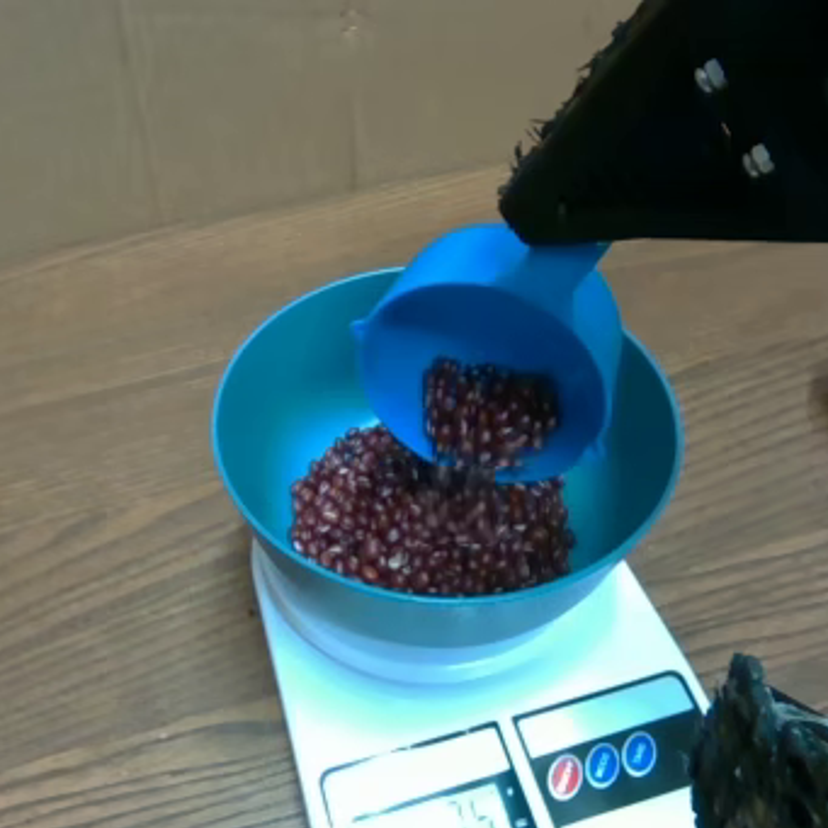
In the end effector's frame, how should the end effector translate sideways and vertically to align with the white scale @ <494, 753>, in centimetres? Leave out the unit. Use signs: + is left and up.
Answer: [-5.5, -15.3]
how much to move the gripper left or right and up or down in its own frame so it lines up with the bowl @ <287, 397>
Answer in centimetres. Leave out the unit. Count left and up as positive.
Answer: [2.3, -6.2]
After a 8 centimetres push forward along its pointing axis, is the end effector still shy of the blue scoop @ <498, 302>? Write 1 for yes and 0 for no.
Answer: 1
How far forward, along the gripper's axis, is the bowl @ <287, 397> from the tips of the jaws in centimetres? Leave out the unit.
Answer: 24.4
